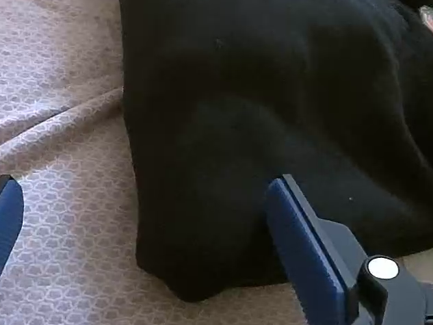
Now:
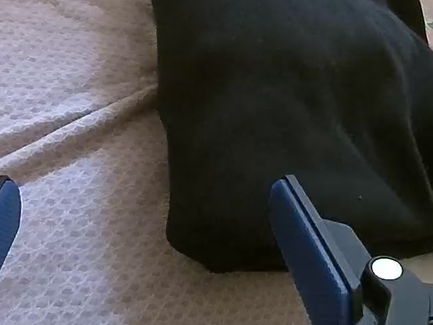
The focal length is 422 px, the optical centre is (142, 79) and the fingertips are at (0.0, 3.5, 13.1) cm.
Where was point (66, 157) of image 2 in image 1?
[42, 159]
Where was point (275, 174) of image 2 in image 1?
[273, 173]
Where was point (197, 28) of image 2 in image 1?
[174, 20]
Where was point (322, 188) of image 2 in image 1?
[314, 188]
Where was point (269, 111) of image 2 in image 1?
[250, 107]
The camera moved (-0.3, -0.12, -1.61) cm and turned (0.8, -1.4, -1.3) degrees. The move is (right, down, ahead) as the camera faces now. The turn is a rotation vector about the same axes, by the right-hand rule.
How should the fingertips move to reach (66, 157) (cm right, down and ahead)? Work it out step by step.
Match in image 1: (42, 159)
Lens distortion: too large to triangulate
Depth by eye ≈ 16.8 cm
Right of the camera = (x − centre x) × depth / focal length = (66 − 142) × 16.8 / 422 = -3.0 cm
Down from the camera = (y − centre y) × depth / focal length = (157 − 79) × 16.8 / 422 = 3.1 cm
Offset = (right, down, depth) − fingertips = (-3.0, 3.1, 16.8) − (0.0, 3.5, 13.1) = (-3.0, -0.4, 3.7) cm
Would the fingertips close on that exact spot? no
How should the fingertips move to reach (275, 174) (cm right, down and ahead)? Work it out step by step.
Match in image 1: (273, 173)
Lens distortion: too large to triangulate
Depth by eye ≈ 13.8 cm
Right of the camera ≈ 4.6 cm
Down from the camera ≈ 3.3 cm
Offset = (right, down, depth) − fingertips = (4.6, 3.3, 13.8) − (0.0, 3.5, 13.1) = (4.6, -0.2, 0.7) cm
Would the fingertips close on that exact spot? maybe
